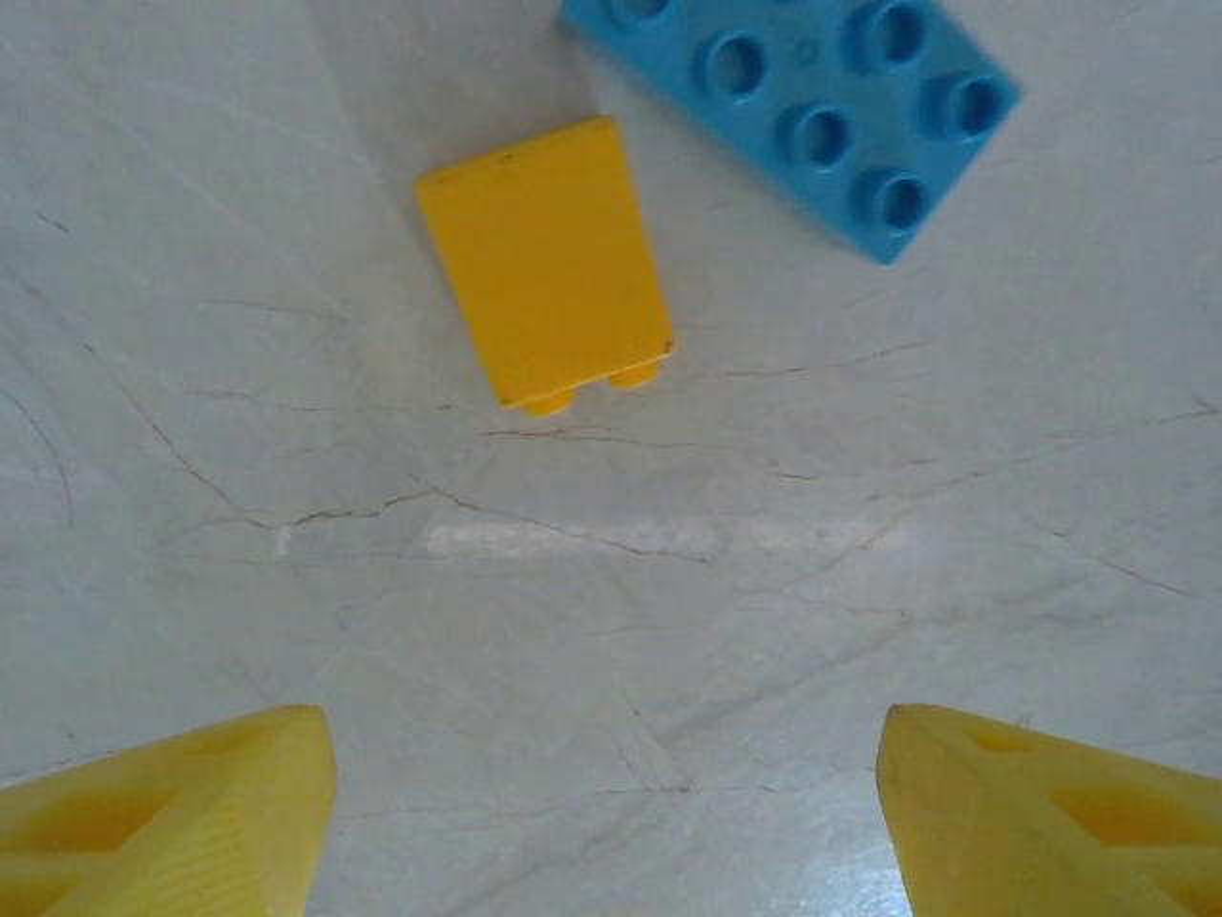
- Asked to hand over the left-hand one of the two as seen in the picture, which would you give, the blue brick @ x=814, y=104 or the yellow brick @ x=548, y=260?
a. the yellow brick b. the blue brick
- a.
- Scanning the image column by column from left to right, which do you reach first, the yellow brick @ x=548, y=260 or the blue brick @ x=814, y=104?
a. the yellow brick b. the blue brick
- a.
